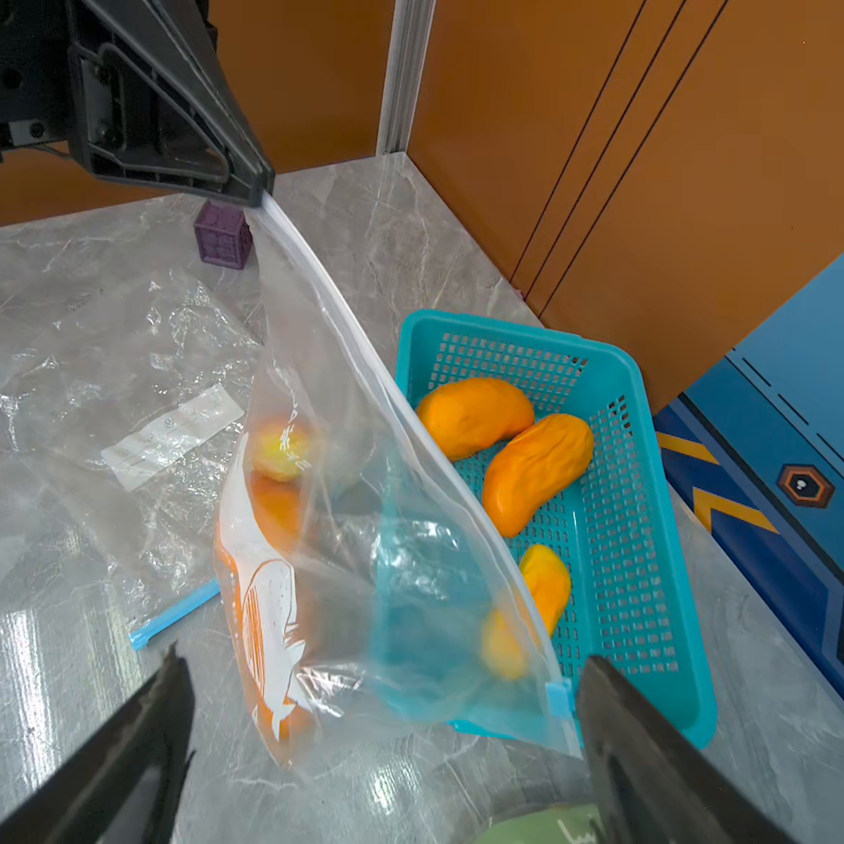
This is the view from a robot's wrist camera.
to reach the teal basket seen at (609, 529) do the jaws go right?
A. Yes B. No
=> A.
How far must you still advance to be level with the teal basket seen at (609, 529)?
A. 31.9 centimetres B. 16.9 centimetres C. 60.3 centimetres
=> A.
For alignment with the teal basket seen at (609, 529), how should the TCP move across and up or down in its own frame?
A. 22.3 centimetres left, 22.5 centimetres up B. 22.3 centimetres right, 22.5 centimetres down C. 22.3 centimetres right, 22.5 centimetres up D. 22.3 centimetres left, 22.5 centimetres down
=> B.
